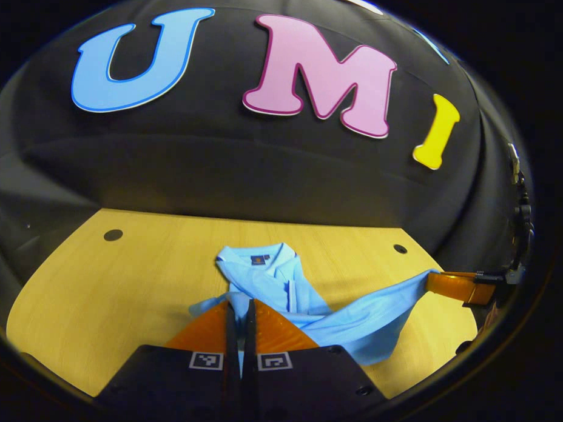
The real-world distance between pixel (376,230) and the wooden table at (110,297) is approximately 72.5cm.
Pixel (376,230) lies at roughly 58.7cm from the camera.
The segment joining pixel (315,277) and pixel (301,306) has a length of 9.2cm.
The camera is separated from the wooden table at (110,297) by 20.8cm.
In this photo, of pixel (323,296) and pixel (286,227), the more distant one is pixel (286,227).
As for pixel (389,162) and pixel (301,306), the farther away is pixel (389,162).
